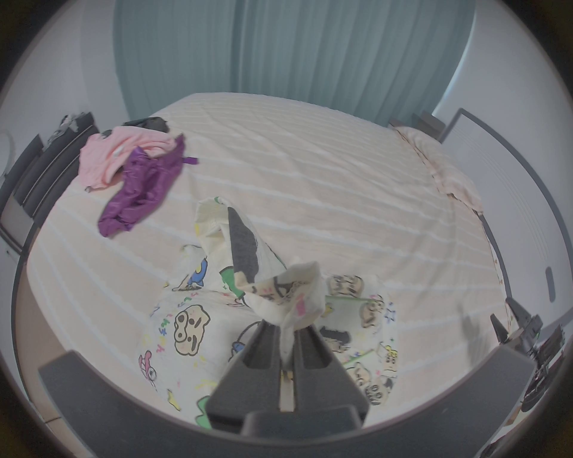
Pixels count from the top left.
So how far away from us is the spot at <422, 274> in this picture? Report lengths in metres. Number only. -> 0.26
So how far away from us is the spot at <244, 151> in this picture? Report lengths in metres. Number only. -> 0.41
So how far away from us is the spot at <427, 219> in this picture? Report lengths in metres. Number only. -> 0.36
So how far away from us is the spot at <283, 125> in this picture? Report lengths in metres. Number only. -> 0.55
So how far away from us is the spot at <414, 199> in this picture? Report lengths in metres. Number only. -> 0.41
